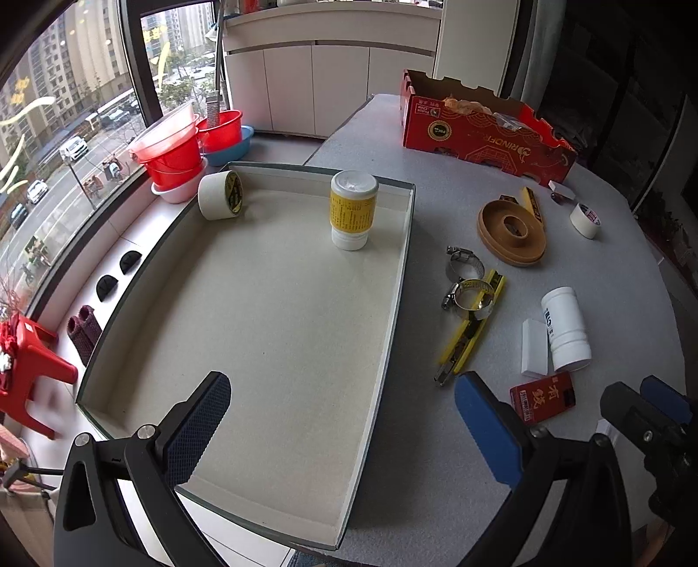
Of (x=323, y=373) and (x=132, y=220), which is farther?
(x=132, y=220)

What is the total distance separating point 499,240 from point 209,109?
154.0 cm

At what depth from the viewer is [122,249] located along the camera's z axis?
0.97 meters

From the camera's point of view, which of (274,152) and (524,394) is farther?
(274,152)

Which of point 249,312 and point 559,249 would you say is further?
point 559,249

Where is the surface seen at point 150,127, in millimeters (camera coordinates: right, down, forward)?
(-934, -831, 849)

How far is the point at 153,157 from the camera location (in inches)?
33.11

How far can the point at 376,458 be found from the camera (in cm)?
14.9

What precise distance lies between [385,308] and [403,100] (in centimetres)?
38.4

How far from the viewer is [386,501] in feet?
0.43

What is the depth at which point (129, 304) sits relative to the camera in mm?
166

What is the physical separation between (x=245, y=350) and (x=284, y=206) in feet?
0.50

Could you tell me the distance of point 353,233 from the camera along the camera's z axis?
20.6 cm

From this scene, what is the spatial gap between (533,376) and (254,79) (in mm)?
1681

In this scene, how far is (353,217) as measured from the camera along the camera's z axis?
7.50 inches

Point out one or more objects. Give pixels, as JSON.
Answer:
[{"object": "tray", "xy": [391, 313]}]

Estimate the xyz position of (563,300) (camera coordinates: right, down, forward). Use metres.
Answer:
(0.190, 0.002, 0.173)

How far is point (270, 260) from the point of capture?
0.22 m
